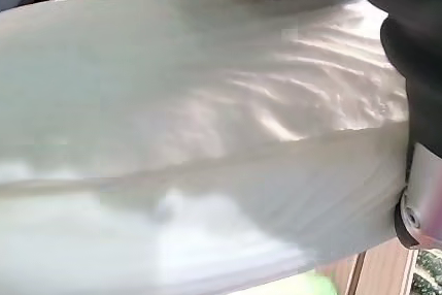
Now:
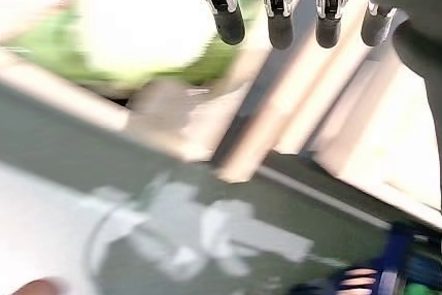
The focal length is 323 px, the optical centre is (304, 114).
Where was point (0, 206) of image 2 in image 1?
out of view
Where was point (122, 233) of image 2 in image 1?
out of view
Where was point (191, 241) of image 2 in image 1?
out of view
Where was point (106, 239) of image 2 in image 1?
out of view
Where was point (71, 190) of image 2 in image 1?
out of view
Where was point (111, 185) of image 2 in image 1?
out of view
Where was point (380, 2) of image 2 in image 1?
on the gripper
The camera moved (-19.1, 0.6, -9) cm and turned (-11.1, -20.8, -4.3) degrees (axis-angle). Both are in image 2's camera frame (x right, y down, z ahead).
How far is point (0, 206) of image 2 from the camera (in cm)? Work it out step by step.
Same point in image 1: out of view, so can't triangulate
Depth ≈ 49.7 cm
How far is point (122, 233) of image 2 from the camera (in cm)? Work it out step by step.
Same point in image 1: out of view, so can't triangulate
Depth ≈ 57.2 cm
